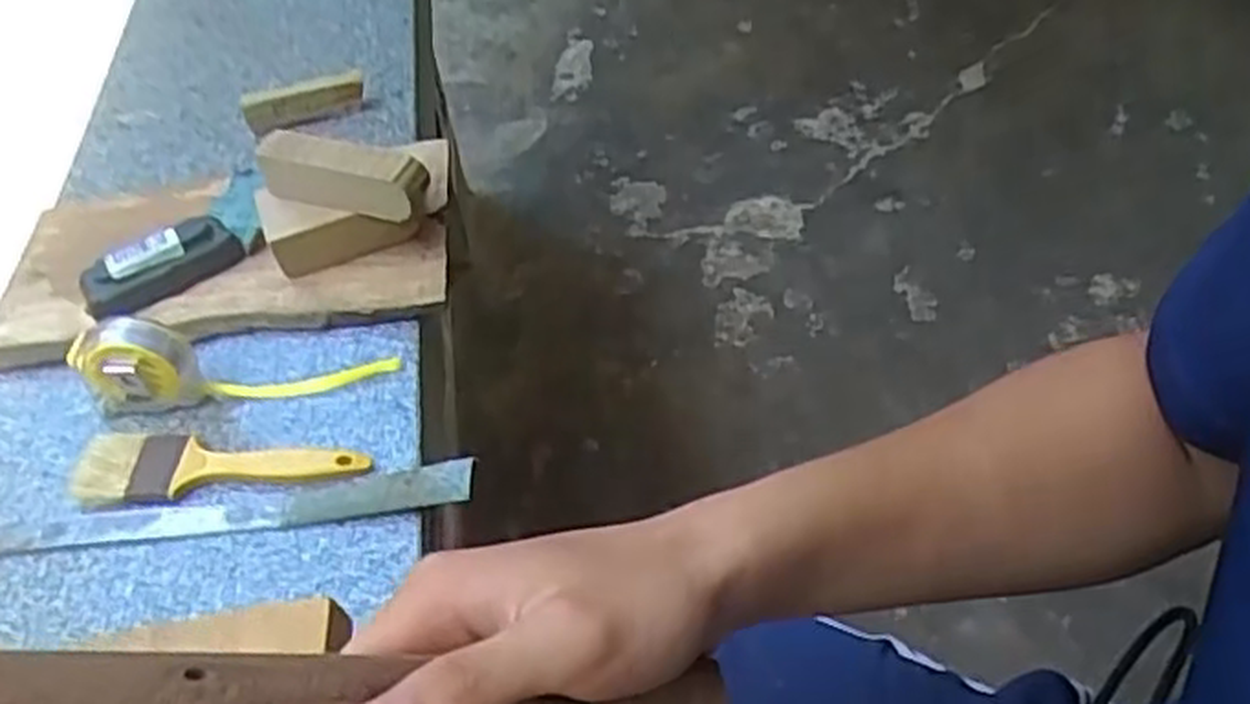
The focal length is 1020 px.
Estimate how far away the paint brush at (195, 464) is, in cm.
61.1
